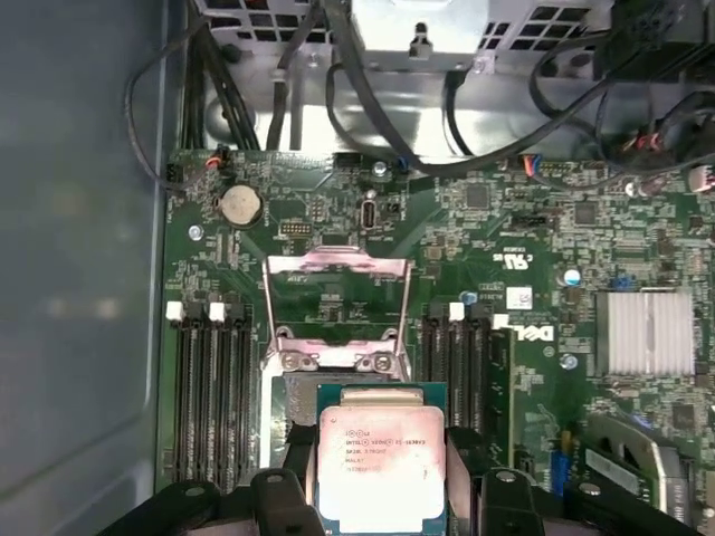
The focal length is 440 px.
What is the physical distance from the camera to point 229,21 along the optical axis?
224mm

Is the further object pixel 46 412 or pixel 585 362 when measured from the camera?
pixel 585 362

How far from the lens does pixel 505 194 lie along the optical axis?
23.5cm

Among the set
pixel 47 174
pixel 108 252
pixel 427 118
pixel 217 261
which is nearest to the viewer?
pixel 47 174

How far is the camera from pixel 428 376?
227 millimetres

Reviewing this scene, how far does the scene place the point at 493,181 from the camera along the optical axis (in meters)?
0.235

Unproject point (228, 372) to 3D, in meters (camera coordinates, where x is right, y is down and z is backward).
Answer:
(-0.064, 0.050, -0.224)

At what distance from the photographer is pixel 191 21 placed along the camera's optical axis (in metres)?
0.222

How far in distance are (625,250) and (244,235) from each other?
202 mm

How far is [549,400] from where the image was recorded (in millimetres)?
230

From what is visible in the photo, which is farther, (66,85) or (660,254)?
(660,254)

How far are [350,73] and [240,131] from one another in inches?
3.85

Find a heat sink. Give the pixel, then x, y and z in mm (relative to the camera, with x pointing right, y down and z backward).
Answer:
(642, 331), at (144, 28, -220)

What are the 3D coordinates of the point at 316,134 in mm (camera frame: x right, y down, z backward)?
(-22, -79, -249)

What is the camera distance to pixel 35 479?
14.0 cm

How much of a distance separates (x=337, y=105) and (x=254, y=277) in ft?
0.354

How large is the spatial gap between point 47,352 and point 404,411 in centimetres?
12.0

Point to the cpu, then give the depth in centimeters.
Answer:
(380, 460), 15.0 centimeters

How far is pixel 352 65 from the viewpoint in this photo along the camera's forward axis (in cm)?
16.4
